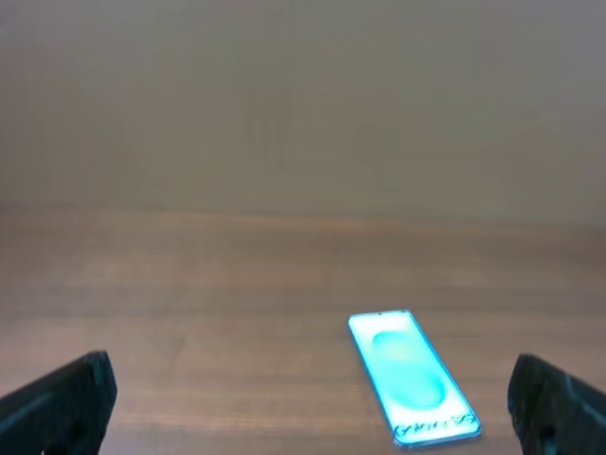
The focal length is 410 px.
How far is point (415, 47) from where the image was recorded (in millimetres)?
538

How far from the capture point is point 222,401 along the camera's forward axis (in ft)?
1.067

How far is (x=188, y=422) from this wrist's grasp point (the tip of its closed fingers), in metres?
0.255

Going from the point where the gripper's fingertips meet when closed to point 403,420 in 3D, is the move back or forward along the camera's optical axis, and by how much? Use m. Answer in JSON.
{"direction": "forward", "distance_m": 0.213}

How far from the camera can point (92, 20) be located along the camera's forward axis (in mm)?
526

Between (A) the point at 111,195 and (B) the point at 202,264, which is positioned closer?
(B) the point at 202,264

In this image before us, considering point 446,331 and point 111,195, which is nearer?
point 446,331

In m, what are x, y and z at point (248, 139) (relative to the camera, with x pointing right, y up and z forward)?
(-0.079, 0.127, 0.596)

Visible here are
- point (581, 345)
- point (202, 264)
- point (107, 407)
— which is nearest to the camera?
point (107, 407)

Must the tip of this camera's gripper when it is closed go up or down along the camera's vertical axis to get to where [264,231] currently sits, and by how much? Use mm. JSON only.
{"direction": "up", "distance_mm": 28}

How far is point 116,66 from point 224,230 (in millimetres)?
259

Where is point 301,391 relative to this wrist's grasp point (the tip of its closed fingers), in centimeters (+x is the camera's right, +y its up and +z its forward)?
(-0.4, -10.1, 24.2)

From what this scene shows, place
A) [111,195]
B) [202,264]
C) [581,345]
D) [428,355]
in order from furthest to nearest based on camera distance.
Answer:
[111,195]
[202,264]
[581,345]
[428,355]

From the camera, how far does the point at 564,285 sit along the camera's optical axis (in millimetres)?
500

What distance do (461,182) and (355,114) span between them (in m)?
0.201

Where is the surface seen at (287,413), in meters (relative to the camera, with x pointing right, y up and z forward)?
(-0.012, -0.145, 0.318)

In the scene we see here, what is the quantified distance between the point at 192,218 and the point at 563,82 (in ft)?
1.860

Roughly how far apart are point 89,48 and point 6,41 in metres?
0.102

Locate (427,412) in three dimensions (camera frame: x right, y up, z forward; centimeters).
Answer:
(9.7, -14.4, 31.3)

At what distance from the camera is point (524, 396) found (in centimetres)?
8.8

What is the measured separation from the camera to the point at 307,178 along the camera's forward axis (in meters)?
0.624

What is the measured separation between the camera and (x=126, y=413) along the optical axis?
0.312 metres

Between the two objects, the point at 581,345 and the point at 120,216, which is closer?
the point at 581,345

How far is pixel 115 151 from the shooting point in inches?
23.72

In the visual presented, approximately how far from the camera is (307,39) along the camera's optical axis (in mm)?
535

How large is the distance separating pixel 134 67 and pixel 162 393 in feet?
1.396

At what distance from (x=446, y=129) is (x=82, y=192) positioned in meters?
0.552
